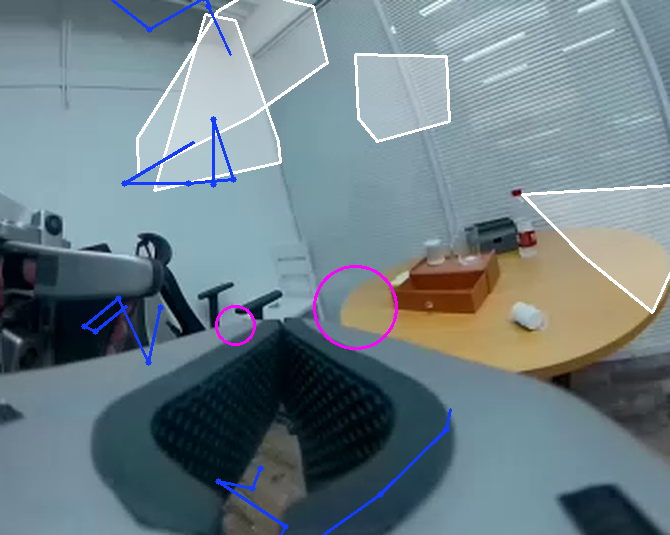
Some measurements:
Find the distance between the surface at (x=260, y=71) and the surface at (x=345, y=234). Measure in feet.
4.7

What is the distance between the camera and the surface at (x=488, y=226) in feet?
4.1

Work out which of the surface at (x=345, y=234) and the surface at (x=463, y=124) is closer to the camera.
surface at (x=463, y=124)

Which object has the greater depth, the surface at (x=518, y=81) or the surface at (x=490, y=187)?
surface at (x=490, y=187)

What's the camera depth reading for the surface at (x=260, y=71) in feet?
6.2

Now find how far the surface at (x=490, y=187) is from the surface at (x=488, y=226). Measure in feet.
0.8

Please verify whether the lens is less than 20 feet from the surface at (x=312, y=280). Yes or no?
yes

